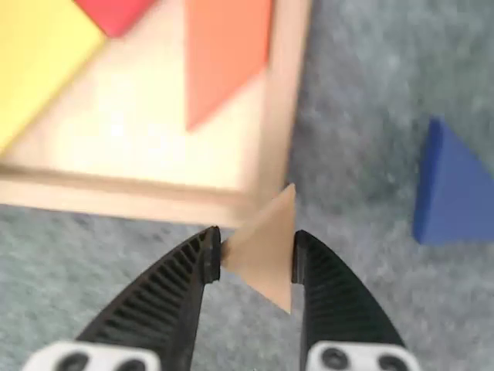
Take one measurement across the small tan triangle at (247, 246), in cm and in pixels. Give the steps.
Actual size ≈ 2.5 cm
Opposite edges: (223, 245), (292, 248)
Size in the image = √((292 - 223)² + (248 - 245)²) = 69 px
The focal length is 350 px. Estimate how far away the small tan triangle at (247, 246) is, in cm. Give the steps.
Depth = focal length × actual size / size in the image = 350 × 2.5 / 69 = 12.7 cm
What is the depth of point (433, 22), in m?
0.110
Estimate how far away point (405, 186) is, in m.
0.136
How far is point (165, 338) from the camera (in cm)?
7.8
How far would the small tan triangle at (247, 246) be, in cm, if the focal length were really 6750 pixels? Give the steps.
Depth = focal length × actual size / size in the image = 6750 × 2.5 / 69 = 244.6 cm
